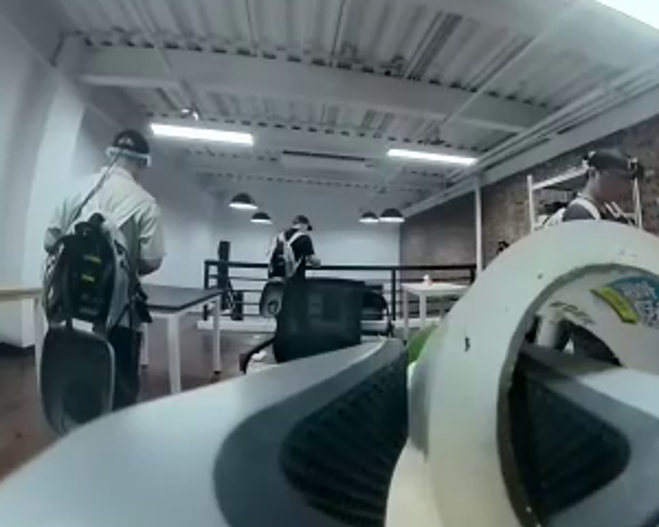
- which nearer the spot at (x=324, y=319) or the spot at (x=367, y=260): the spot at (x=324, y=319)
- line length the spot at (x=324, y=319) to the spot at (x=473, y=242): 3.65 m
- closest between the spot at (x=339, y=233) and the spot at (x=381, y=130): the spot at (x=381, y=130)
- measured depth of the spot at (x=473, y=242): 4.72 m
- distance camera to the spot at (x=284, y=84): 2.93 m
